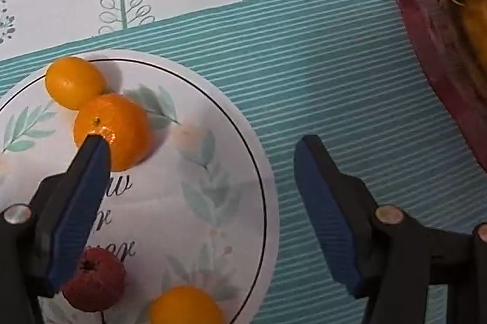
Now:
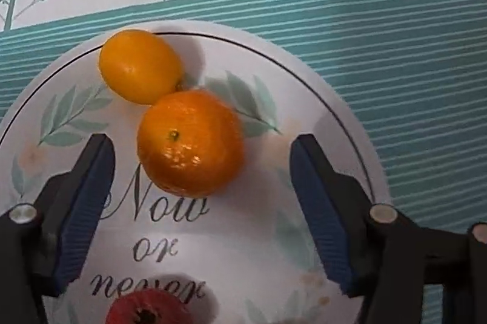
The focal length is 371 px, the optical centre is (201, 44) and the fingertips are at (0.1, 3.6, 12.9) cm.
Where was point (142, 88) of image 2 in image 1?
[76, 96]
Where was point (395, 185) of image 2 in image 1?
[272, 154]
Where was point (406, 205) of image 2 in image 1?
[283, 169]
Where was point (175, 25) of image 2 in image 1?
[100, 54]
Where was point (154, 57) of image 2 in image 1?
[85, 74]
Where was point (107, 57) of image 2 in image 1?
[51, 77]
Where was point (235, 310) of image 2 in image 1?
[161, 263]
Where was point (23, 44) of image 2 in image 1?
out of view
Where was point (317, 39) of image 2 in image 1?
[206, 53]
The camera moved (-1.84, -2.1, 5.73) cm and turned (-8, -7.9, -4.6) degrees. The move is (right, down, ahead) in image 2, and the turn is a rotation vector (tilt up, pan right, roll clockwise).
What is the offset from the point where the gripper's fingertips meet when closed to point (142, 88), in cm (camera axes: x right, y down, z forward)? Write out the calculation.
Same point in image 1: (76, 96)
Lens distortion: small
Corrected for the turn = (76, 96) rotated by (8, 7.9, 4.6) degrees = (130, 35)
Parallax in y = 35 − 88 = -53 px
Pixels from centre = 35 − 44 = -9 px
Depth = (focal length × move down − pixels from centre × move ahead) ÷ parallax = (371 × (-2.1) − (-9) × 5.73) ÷ (-53) = (-779.1 − (-51.57)) ÷ (-53) = -727.53 ÷ (-53) = 13.7 cm
Right of the camera = (x − centre x) × depth ÷ focal length = (142 − 201) × 13.7 ÷ 371 = -2.2 cm
Down from the camera = (y − centre y) × depth ÷ focal length = (88 − 44) × 13.7 ÷ 371 = 1.6 cm
From the fingertips = (right, down, depth) − fingertips = (-2.2, 1.6, 13.7) − (0.1, 3.6, 12.9) = (-2.3, -2.0, 0.8) cm
Between the fingers? maybe
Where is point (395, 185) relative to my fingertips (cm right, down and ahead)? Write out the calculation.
Same point in image 1: (272, 154)
Lens distortion: too large to triangulate
Estimated depth ≈ 12.6 cm
Right of the camera ≈ 7.8 cm
Down from the camera ≈ 5.6 cm
From the fingertips = (right, down, depth) − fingertips = (7.8, 5.6, 12.6) − (0.1, 3.6, 12.9) = (7.7, 2.0, -0.3) cm
Between the fingers? no
